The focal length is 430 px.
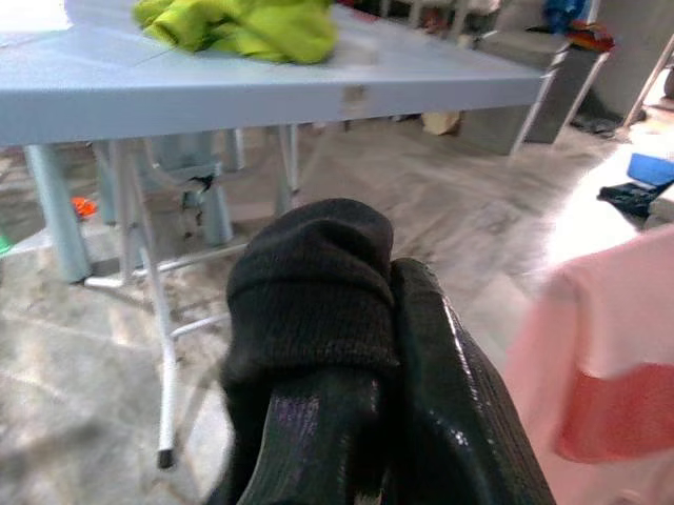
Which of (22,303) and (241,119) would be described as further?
(22,303)

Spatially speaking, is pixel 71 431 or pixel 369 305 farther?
pixel 71 431

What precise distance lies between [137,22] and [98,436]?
76.5 cm

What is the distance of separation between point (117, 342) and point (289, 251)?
1101mm

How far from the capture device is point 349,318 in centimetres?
6.3

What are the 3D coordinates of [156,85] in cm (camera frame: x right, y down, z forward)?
(-14.7, -13.4, 34.0)

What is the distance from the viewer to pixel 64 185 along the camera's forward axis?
0.998 metres

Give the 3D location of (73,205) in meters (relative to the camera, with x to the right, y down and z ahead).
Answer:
(-0.657, -0.112, 1.041)

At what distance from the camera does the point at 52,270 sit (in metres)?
1.171

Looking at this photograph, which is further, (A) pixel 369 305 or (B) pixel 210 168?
(B) pixel 210 168

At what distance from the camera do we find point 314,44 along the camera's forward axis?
44.7 centimetres

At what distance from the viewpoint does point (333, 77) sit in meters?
0.433

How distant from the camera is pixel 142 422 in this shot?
86.9 centimetres

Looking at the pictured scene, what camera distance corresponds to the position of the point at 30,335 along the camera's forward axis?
998mm

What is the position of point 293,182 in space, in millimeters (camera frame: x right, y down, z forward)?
(-104, -158, 985)

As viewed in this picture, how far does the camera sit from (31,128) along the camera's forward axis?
0.308 metres

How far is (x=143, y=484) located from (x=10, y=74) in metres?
0.749

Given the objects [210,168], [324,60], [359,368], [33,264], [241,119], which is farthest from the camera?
[33,264]

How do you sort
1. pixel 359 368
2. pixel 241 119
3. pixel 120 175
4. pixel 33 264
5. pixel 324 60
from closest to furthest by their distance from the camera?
pixel 359 368 → pixel 241 119 → pixel 324 60 → pixel 120 175 → pixel 33 264

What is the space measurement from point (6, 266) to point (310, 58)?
3.796 ft

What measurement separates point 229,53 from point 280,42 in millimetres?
63

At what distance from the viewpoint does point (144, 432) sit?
2.799ft

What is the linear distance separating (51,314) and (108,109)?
94.2 centimetres
